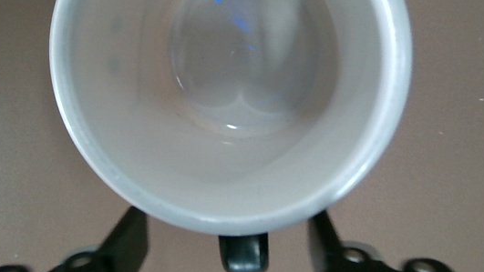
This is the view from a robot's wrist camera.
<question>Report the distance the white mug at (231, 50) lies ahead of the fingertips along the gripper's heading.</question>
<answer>Approximately 0.8 inches.</answer>
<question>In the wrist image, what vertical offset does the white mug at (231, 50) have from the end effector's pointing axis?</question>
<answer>Up 3.0 inches.</answer>
